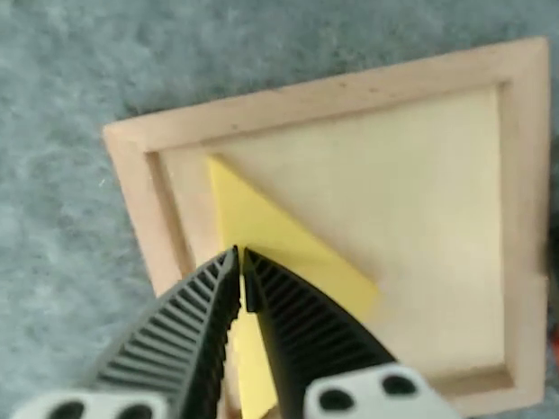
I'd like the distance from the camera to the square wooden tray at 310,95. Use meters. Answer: Approx. 0.109 meters.
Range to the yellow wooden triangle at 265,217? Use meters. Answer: Approx. 0.122 meters.
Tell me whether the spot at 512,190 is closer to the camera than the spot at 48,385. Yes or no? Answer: Yes.
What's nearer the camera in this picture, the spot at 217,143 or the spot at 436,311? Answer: The spot at 217,143.
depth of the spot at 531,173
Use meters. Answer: Approx. 0.120 meters.
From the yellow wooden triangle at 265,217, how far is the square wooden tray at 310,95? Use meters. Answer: Approx. 0.037 meters.
